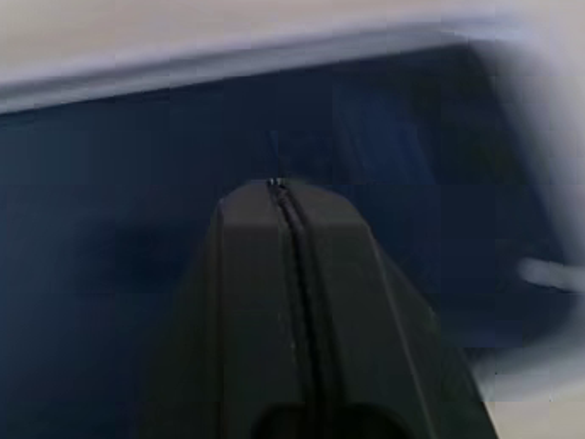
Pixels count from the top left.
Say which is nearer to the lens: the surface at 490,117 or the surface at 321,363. surface at 321,363
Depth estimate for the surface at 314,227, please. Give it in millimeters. 74
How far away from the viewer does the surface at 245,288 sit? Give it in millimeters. 66
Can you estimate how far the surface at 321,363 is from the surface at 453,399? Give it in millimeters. 12
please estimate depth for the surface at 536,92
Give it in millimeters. 180
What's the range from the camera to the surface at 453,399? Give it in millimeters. 63
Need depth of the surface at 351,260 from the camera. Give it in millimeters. 71
